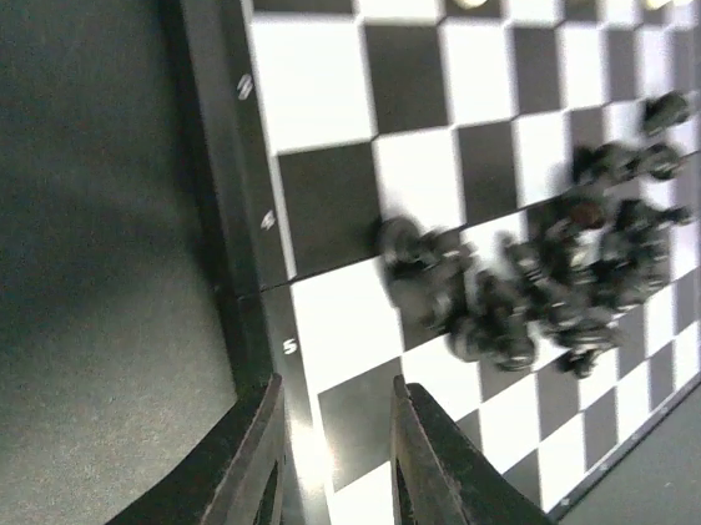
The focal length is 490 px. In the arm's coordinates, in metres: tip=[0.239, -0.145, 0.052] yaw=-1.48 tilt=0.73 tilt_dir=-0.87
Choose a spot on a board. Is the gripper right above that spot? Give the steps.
Board: pixel (361, 101)
Going straight down, the gripper lands at: (262, 365)
Gap right in the image ≈ 0.028 m
Gap up in the image ≈ 0.069 m
Image right, in the arm's axes = (cos(yaw), sin(yaw)) = (cos(-1.48), sin(-1.48)) = (0.091, -0.996)
Image up, in the arm's axes = (-sin(yaw), cos(yaw)) = (0.996, 0.091)
Move = gap right · image right + gap up · image up = 0.028 · (0.091, -0.996) + 0.069 · (0.996, 0.091) = (0.071, -0.022) m
Target = tip + move = (0.239, -0.145) + (0.071, -0.022) = (0.310, -0.167) m
Distance to move = √(0.071² + (-0.022)²) = 0.074 m
Lined up (within 0.02 m)? 0.074 ≥ 0.02, so no
